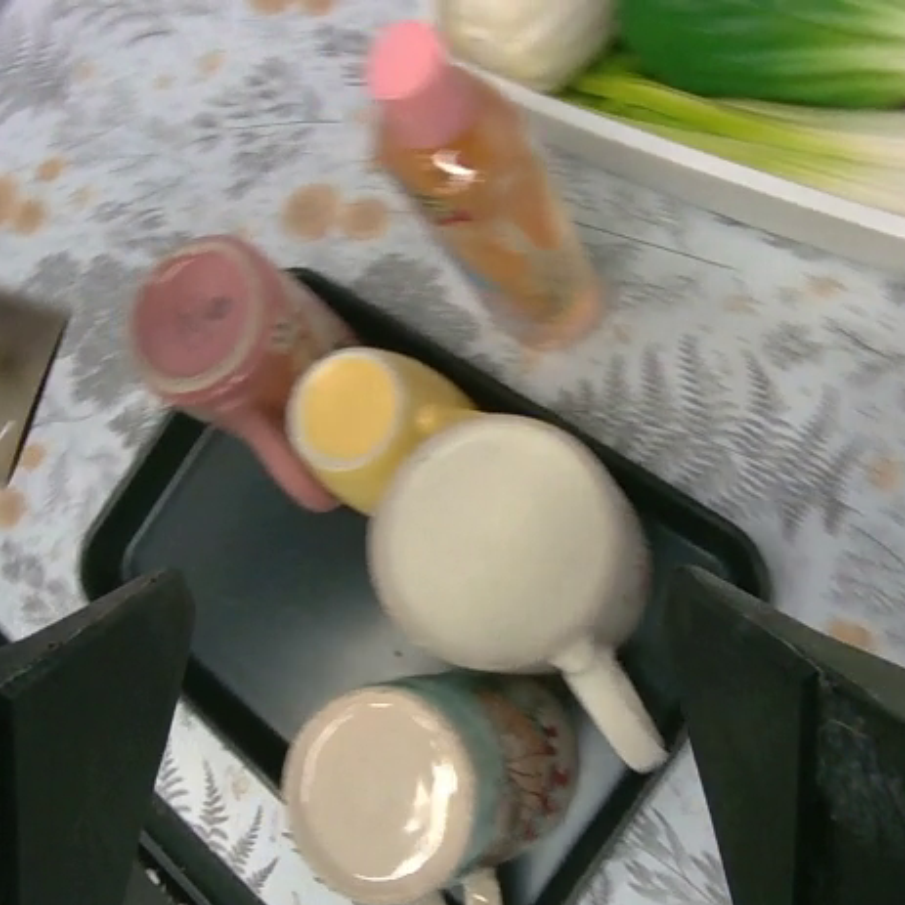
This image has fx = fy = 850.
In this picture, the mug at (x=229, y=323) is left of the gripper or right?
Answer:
left
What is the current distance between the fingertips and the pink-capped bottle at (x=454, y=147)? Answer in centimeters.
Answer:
approximately 20.6 cm
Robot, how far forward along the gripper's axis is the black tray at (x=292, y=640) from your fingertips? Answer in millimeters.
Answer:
approximately 153 mm
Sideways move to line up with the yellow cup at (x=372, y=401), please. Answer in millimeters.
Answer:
25 mm left
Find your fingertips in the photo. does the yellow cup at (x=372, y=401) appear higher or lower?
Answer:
higher
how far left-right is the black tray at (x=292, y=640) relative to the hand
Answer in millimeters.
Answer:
77 mm left
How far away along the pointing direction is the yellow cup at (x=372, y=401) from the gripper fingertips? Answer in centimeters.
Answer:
approximately 18.2 cm
